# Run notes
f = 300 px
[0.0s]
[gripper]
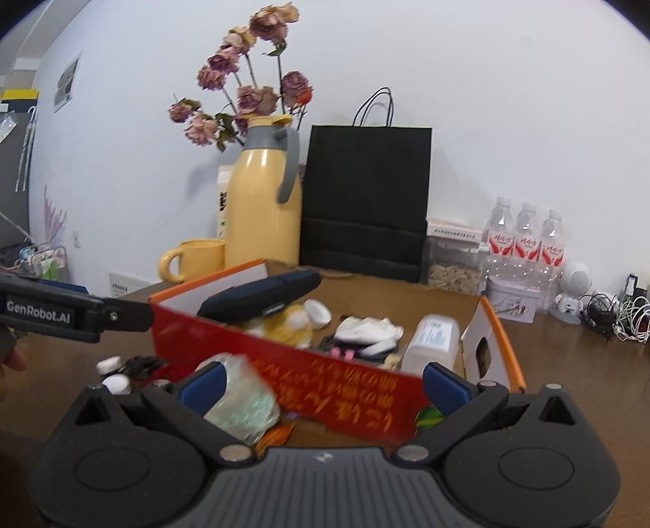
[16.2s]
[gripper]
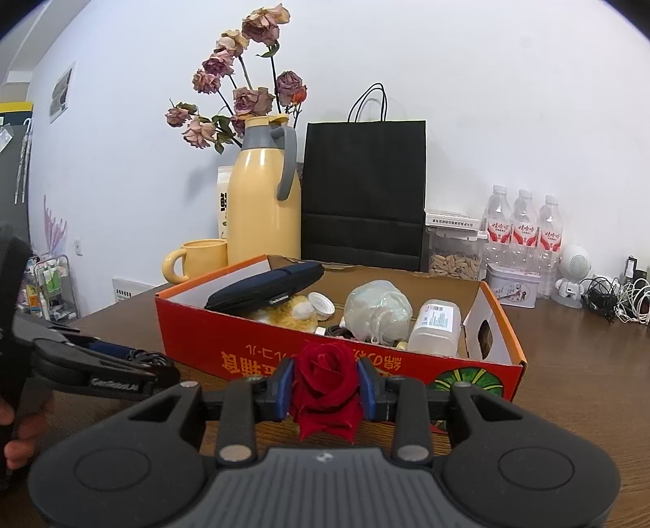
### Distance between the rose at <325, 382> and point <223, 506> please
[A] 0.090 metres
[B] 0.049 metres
A

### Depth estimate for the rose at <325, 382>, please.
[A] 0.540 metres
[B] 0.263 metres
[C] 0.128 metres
C

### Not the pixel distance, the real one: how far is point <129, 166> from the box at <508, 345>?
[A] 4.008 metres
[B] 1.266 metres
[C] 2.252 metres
B

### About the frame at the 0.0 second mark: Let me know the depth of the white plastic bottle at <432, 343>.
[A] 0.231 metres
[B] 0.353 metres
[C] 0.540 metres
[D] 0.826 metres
A

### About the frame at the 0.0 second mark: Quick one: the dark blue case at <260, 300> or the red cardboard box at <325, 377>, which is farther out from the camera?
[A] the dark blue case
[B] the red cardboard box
A

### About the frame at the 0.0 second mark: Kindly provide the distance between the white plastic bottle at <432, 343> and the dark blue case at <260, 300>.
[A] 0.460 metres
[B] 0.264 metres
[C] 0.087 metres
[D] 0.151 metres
D

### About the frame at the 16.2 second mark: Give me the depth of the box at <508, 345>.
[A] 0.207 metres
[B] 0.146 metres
A

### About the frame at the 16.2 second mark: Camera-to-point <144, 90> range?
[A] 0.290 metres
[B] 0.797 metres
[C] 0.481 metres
B

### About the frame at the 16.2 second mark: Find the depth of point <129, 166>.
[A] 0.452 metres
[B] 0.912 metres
B

